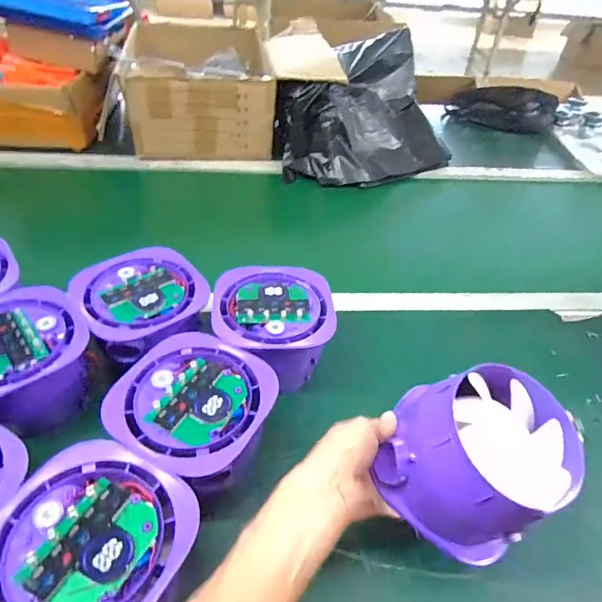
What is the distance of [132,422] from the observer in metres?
0.41

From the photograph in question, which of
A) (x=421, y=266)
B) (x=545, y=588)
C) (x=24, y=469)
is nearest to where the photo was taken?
(x=24, y=469)

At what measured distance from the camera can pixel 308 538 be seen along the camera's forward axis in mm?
318

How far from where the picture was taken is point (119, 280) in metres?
0.54

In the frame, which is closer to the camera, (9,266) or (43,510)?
(43,510)

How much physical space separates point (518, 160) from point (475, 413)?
3.512 ft

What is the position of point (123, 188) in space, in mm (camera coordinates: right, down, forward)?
(-379, -241, 980)

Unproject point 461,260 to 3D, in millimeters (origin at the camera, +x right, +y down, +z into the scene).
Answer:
(427, -109, 1221)

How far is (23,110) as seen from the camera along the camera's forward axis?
0.92m

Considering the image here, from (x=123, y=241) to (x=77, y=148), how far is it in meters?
0.21

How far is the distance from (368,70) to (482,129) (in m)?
0.47

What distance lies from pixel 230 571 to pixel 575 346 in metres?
0.56

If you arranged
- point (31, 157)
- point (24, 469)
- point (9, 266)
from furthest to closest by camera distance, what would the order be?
point (31, 157) → point (9, 266) → point (24, 469)

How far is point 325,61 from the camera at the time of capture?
97.3 centimetres

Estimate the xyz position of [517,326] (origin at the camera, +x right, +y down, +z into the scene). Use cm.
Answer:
(31.2, 3.6, 66.1)

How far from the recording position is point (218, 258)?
1.10 meters

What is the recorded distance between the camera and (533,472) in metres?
0.37

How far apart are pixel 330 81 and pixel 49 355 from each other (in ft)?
2.42

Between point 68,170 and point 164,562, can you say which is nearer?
point 164,562

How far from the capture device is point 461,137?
1.29 meters

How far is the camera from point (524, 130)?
1.23m

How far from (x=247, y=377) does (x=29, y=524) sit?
0.684ft

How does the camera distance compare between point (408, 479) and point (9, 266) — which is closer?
point (408, 479)
